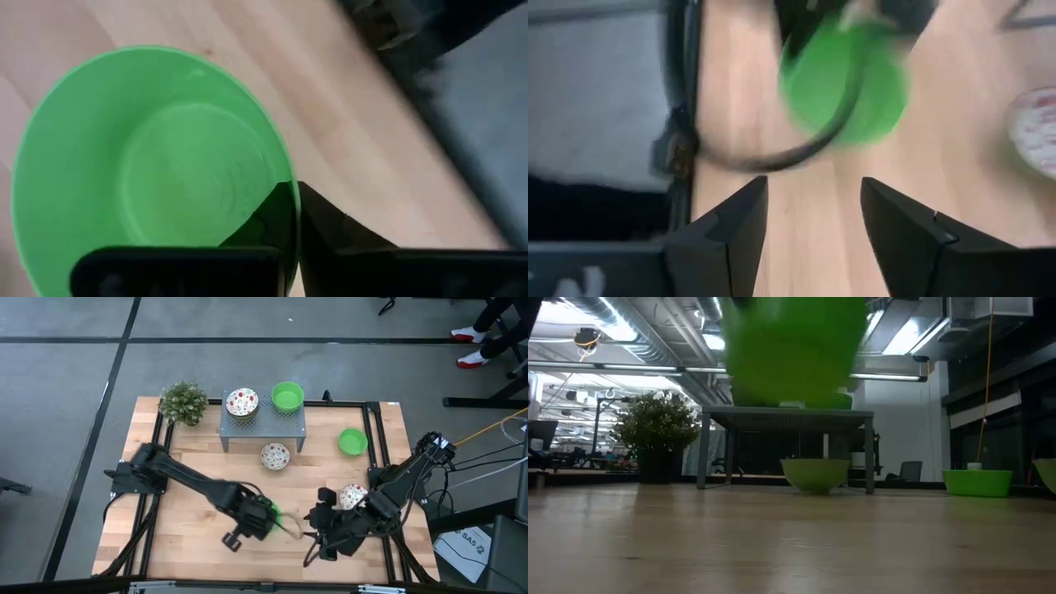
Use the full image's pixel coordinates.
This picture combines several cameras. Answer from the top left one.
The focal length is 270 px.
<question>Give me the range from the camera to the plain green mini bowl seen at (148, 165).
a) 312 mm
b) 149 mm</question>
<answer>b)</answer>
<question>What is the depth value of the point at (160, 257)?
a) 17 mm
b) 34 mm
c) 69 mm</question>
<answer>b)</answer>
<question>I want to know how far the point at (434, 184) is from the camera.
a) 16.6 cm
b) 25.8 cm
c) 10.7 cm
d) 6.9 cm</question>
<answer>b)</answer>
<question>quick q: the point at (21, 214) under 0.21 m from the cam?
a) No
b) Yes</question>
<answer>b)</answer>
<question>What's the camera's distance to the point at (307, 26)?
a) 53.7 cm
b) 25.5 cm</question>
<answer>b)</answer>
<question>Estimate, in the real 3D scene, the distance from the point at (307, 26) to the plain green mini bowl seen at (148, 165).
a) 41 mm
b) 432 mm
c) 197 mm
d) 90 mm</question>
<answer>c)</answer>
